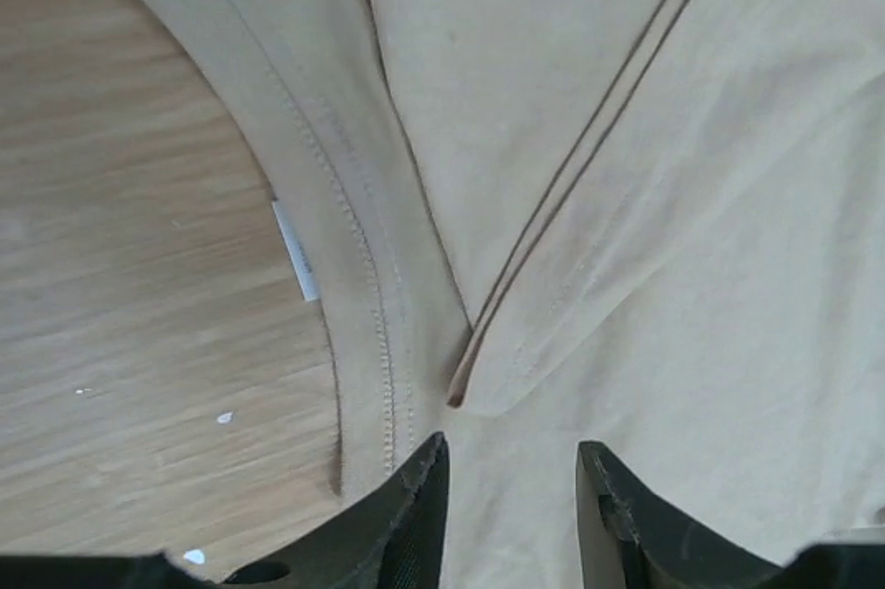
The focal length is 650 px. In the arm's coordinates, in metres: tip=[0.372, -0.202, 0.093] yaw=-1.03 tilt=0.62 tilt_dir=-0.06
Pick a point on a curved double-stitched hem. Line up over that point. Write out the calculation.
Curved double-stitched hem: at (377, 306)
Spot straight below the gripper: (437, 347)
Gap right in the image ≈ -0.019 m
Gap up in the image ≈ 0.016 m
Image right, in the arm's axes = (cos(yaw), sin(yaw)) = (cos(-1.03), sin(-1.03)) = (0.515, -0.857)
Image up, in the arm's axes = (-sin(yaw), cos(yaw)) = (0.857, 0.515)
Move = gap right * image right + gap up * image up = -0.019 * (0.515, -0.857) + 0.016 * (0.857, 0.515) = (0.004, 0.025) m
New position = tip + move = (0.372, -0.202) + (0.004, 0.025) = (0.376, -0.177) m
Length of the move = sqrt(0.004^2 + 0.025^2) = 0.025 m
Already lined up (within 0.02 m)? 0.025 >= 0.02, so no
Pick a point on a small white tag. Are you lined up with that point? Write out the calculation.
Small white tag: at (295, 250)
Spot straight below the gripper: (437, 347)
Gap right in the image ≈ -0.040 m
Gap up in the image ≈ 0.034 m
Image right, in the arm's axes = (cos(yaw), sin(yaw)) = (cos(-1.03), sin(-1.03)) = (0.515, -0.857)
Image up, in the arm's axes = (-sin(yaw), cos(yaw)) = (0.857, 0.515)
Move = gap right * image right + gap up * image up = -0.040 * (0.515, -0.857) + 0.034 * (0.857, 0.515) = (0.009, 0.052) m
New position = tip + move = (0.372, -0.202) + (0.009, 0.052) = (0.381, -0.150) m
Length of the move = sqrt(0.009^2 + 0.052^2) = 0.053 m
Lined up (within 0.02 m)? 0.053 >= 0.02, so no
